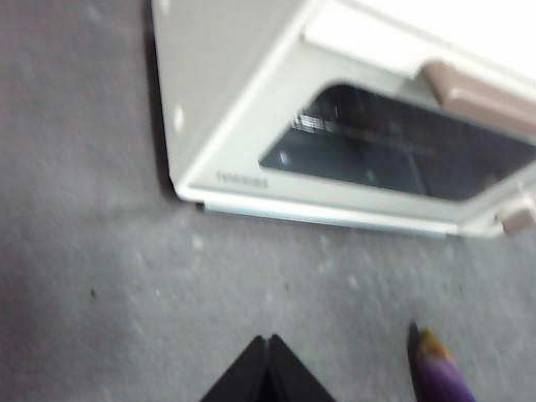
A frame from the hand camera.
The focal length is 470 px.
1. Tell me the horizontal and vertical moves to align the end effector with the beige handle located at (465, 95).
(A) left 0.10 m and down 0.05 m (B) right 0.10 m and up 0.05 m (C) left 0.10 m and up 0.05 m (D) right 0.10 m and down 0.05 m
B
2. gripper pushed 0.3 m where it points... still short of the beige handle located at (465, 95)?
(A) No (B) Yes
A
